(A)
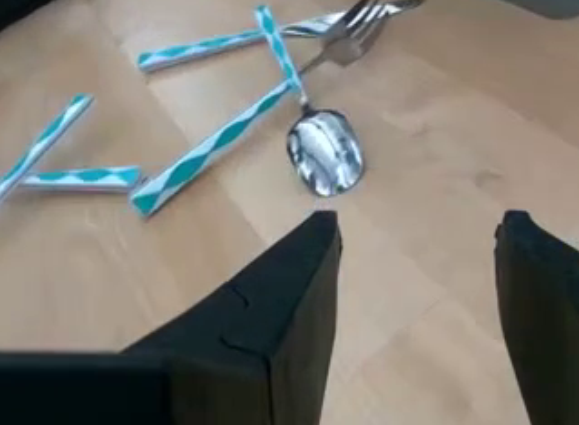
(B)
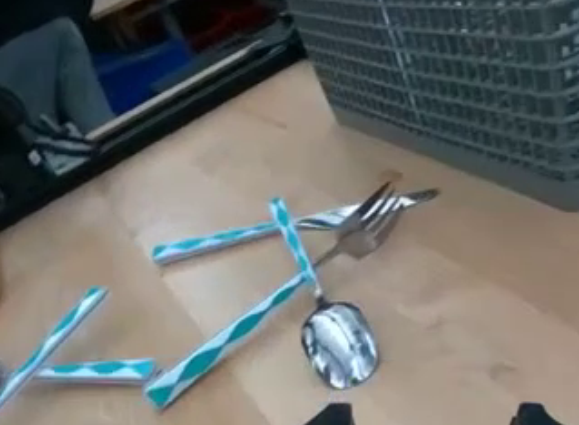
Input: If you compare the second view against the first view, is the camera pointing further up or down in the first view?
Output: down
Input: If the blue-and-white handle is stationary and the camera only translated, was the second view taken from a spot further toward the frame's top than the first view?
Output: yes
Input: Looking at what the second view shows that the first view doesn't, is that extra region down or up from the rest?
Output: up
